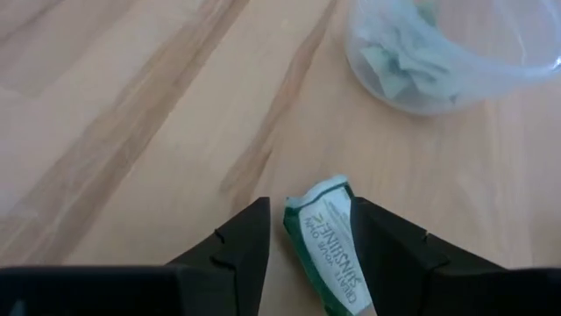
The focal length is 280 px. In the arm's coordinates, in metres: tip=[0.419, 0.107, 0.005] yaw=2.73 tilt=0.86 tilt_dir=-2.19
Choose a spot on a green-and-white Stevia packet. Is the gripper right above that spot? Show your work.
Green-and-white Stevia packet: pixel (316, 211)
Going straight down, the gripper lands at: (306, 210)
Error right in the picture ≈ 0.004 m
Error up in the picture ≈ 0.000 m
Picture right, in the arm's axes = (cos(yaw), sin(yaw)) = (cos(2.73), sin(2.73)) = (-0.916, 0.400)
Picture up, in the arm's axes = (-sin(yaw), cos(yaw)) = (-0.400, -0.916)
Move = error right · picture right + error up · picture up = 0.004 · (-0.916, 0.400) + 0.000 · (-0.400, -0.916) = (-0.004, 0.002) m
Target = tip + move = (0.419, 0.107) + (-0.004, 0.002) = (0.415, 0.109) m
Length of the move = √((-0.004)² + 0.002²) = 0.004 m
Lined up (within 0.02 m)? 0.004 < 0.02, so yes
